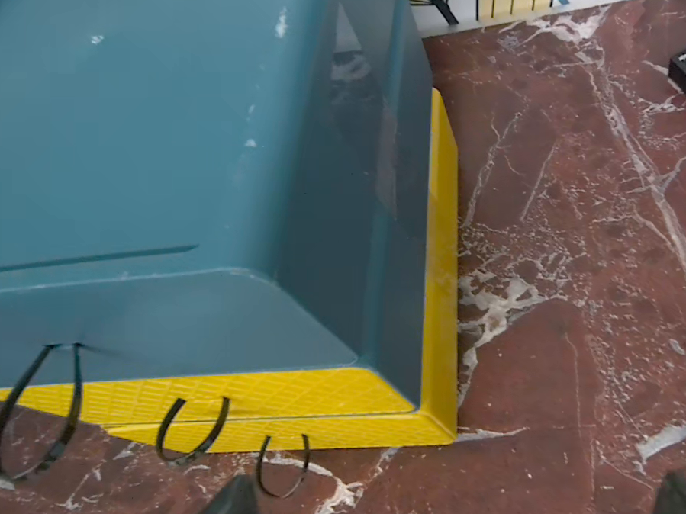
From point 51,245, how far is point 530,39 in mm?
399

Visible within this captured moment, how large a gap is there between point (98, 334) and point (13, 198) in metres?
0.047

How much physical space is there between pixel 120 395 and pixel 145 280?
12.8 centimetres

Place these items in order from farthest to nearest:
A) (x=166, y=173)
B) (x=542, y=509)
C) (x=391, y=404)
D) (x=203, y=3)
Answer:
(x=542, y=509) > (x=391, y=404) > (x=203, y=3) > (x=166, y=173)

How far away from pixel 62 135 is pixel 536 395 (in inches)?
10.32

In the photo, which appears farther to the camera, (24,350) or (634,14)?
(634,14)

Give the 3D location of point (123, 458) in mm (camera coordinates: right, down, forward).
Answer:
(-142, 126, 408)

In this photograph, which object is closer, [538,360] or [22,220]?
[22,220]

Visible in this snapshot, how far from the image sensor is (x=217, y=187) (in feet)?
0.488

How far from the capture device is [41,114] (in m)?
0.203

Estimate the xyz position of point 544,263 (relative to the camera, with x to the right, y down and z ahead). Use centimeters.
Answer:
(13.8, 0.4, 33.3)

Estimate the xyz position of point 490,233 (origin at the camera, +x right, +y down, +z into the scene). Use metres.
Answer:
(0.108, -0.016, 0.360)

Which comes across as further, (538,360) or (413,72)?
(538,360)

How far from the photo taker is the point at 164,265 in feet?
0.472

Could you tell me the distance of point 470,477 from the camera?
0.300 meters

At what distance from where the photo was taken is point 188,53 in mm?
187

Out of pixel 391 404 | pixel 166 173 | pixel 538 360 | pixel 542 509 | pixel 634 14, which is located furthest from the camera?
pixel 634 14

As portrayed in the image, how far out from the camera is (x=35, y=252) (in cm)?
16.7

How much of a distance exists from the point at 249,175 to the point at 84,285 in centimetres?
5.0

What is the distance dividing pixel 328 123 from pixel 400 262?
82 mm

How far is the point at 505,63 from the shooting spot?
424 mm

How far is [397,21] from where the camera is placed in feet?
0.850

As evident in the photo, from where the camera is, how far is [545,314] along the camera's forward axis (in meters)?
0.318
